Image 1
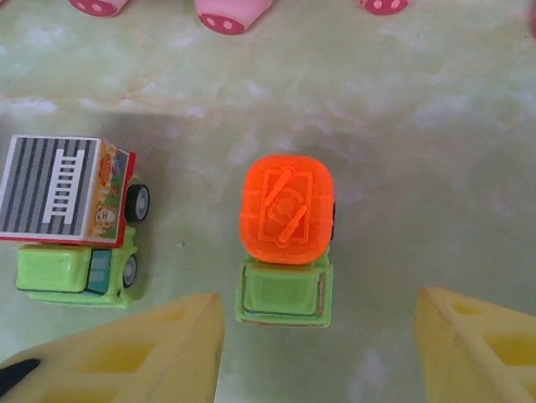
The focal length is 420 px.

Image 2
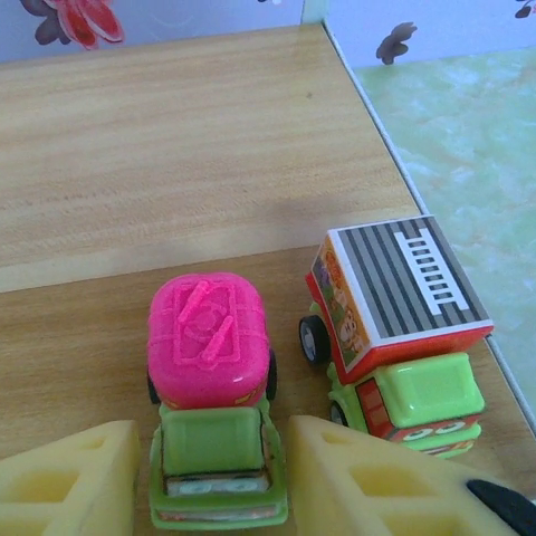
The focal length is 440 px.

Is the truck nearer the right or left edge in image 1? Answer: left
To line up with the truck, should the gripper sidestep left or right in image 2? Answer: right
